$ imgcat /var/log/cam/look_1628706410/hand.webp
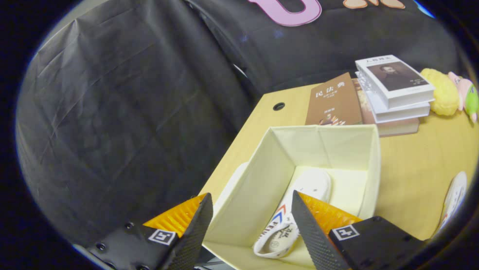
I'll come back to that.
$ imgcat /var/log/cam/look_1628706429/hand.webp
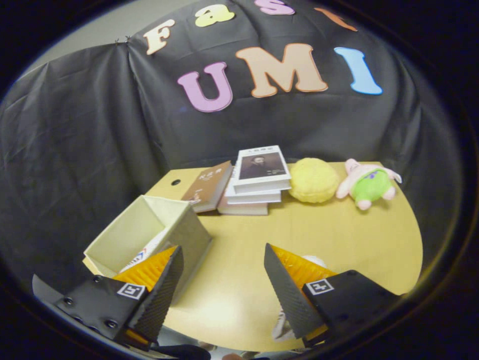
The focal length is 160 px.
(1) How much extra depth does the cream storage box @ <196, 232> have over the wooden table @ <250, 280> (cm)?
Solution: 6.1
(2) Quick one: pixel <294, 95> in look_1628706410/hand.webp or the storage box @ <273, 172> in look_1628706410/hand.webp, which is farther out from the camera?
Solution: pixel <294, 95> in look_1628706410/hand.webp
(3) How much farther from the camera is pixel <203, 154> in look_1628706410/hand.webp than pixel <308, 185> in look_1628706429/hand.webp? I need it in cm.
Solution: 36.0
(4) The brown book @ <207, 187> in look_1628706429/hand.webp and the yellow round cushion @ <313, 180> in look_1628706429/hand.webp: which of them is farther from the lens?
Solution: brown book
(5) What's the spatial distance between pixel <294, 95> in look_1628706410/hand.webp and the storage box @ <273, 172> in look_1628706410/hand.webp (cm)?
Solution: 49.5
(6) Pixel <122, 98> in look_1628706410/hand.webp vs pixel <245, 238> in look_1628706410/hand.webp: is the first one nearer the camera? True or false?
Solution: false
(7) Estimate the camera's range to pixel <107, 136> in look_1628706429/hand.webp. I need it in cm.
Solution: 69.4
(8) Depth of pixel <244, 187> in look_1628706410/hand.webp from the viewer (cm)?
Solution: 24.9
